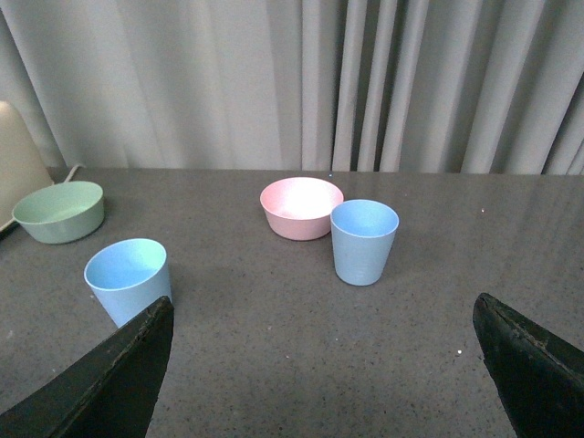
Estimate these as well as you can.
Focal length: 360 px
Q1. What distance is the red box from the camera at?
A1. There isn't a red box in this view.

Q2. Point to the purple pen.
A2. I'd need a view that shows the purple pen, and this one doesn't.

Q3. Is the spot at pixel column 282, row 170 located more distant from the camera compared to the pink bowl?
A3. yes

